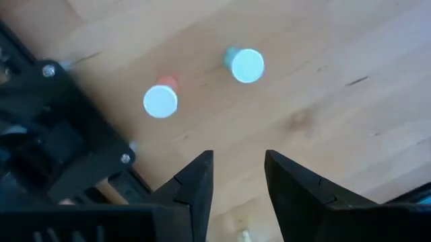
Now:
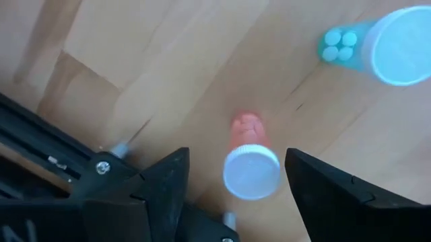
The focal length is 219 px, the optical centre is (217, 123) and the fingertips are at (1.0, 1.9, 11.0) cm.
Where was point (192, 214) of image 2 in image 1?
[108, 133]
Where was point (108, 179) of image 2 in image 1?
[47, 82]
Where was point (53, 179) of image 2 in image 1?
out of view
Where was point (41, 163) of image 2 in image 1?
out of view
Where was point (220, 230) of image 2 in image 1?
[124, 150]
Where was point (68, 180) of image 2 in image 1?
[4, 71]
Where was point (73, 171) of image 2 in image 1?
[14, 65]
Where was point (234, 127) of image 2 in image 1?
[158, 81]
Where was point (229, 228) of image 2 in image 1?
[131, 149]
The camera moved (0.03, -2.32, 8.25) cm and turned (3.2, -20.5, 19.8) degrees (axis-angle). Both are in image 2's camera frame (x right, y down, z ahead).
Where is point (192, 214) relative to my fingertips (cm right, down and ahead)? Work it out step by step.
In image 1: (108, 133)
Lens distortion: small
Corrected for the turn = (108, 133) rotated by (-3.2, 20.5, -19.8) degrees = (203, 164)
Parallax in y = 164 - 214 = -50 px
Pixels from centre = 164 - 123 = 41 px
Depth = (focal length * move down - pixels from centre * move ahead) / parallax = (219 * (-2.32) - 41 * 8.25) / (-50) = (-508.08 - 338.25) / (-50) = -846.33 / (-50) = 16.9 cm
Right of the camera = (x - centre x) * depth / focal length = (192 - 217) * 16.9 / 219 = -1.9 cm
Down from the camera = (y - centre y) * depth / focal length = (214 - 123) * 16.9 / 219 = 7.0 cm
From the fingertips = (right, down, depth) - fingertips = (-1.9, 7.0, 16.9) - (1.0, 1.9, 11.0) = (-2.9, 5.1, 5.9) cm
Between the fingers? no
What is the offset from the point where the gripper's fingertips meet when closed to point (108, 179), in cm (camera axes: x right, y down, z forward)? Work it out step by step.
In image 1: (47, 82)
Lens distortion: small
Corrected for the turn = (47, 82) rotated by (-3.2, 20.5, -19.8) degrees = (147, 138)
Parallax in y = 138 - 179 = -41 px
Pixels from centre = 138 - 123 = 15 px
Depth = (focal length * move down - pixels from centre * move ahead) / parallax = (219 * (-2.32) - 15 * 8.25) / (-41) = (-508.08 - 123.75) / (-41) = -631.83 / (-41) = 15.4 cm
Right of the camera = (x - centre x) * depth / focal length = (108 - 217) * 15.4 / 219 = -7.7 cm
Down from the camera = (y - centre y) * depth / focal length = (179 - 123) * 15.4 / 219 = 3.9 cm
From the fingertips = (right, down, depth) - fingertips = (-7.7, 3.9, 15.4) - (1.0, 1.9, 11.0) = (-8.7, 2.0, 4.4) cm
Between the fingers? no
